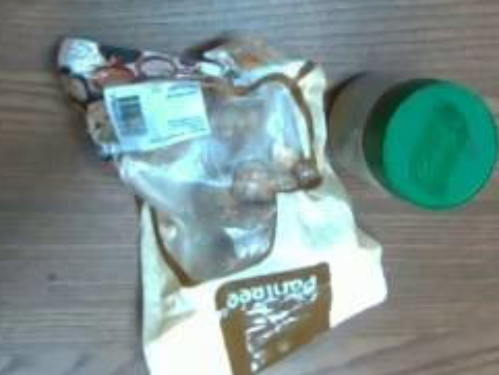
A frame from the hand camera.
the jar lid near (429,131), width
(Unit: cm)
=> about 7.0cm
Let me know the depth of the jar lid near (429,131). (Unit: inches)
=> about 13.4in
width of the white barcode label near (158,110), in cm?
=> about 4.8cm
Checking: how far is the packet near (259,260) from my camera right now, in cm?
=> about 37.0cm
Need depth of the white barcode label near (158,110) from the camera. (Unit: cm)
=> about 34.6cm
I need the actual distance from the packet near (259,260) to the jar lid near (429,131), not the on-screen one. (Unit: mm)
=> about 116mm
